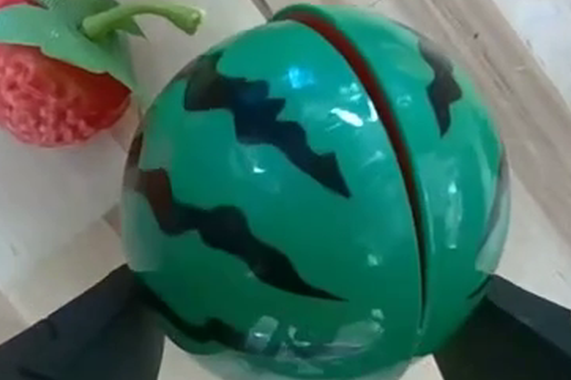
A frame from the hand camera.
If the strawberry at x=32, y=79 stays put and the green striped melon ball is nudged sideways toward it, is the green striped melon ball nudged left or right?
left
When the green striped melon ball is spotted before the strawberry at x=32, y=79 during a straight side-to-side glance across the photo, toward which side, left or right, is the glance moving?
left
